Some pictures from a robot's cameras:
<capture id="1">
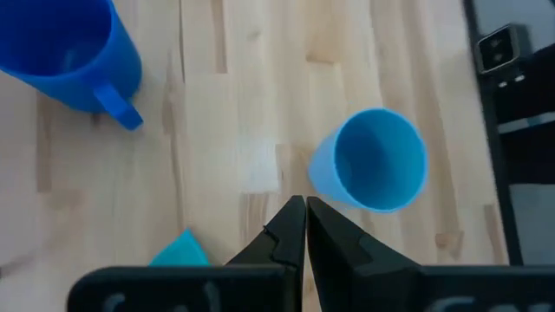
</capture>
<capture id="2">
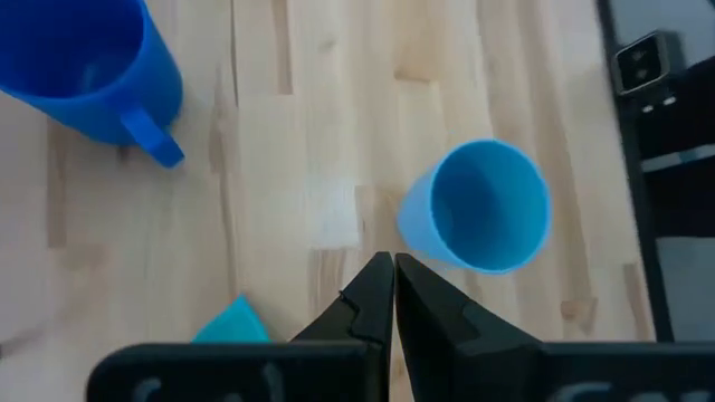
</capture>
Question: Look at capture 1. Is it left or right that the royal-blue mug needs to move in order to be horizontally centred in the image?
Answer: Right

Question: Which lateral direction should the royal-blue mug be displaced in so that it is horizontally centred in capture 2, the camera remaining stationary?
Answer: Right

